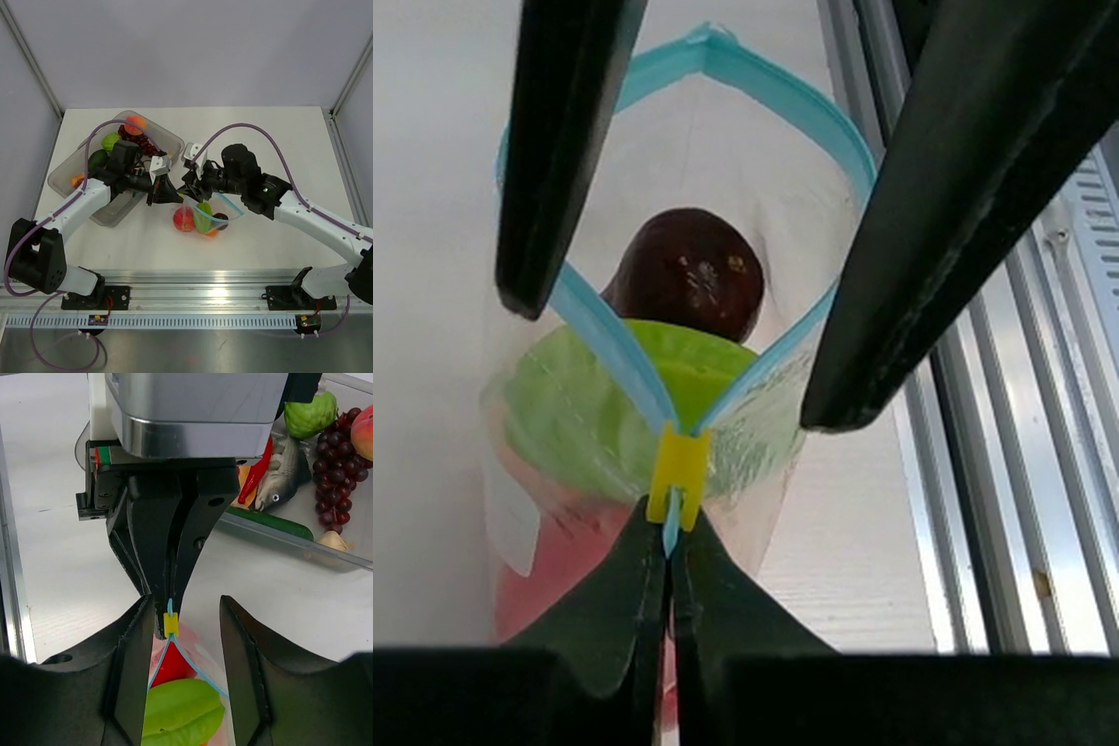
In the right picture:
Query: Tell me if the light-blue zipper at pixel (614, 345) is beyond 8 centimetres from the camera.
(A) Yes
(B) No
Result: A
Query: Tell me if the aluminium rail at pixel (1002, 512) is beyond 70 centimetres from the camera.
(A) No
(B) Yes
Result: A
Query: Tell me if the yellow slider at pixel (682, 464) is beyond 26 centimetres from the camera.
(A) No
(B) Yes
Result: A
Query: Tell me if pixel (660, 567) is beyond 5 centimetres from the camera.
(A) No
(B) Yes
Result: B
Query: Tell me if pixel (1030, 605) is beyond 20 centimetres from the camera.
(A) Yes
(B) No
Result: A
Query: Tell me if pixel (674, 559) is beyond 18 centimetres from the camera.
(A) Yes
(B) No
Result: B
